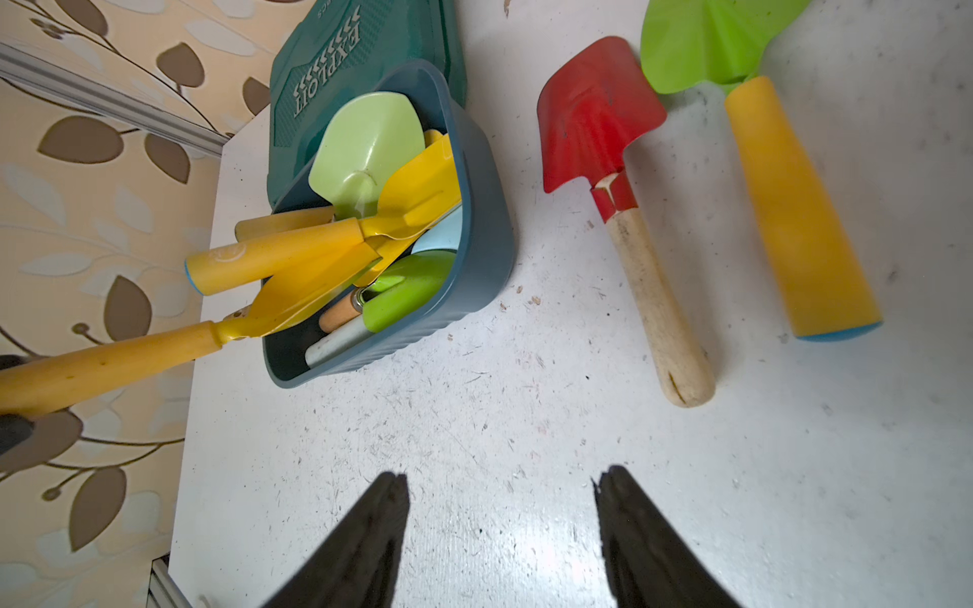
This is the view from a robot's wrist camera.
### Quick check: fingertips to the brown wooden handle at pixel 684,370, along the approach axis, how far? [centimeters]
Around 5.9cm.

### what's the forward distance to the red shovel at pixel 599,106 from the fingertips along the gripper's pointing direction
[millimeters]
Around 144mm.

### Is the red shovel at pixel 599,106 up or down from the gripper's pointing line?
Up.

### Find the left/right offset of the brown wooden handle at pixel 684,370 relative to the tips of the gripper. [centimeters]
Right by 8.2cm.

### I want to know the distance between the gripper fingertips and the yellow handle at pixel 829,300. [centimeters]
Around 13.5cm.

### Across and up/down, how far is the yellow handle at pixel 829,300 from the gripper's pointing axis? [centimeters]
Right by 12.2cm, up by 3.1cm.

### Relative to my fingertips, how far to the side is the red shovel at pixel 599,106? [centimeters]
Right by 5.5cm.

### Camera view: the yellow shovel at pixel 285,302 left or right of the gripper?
Left.

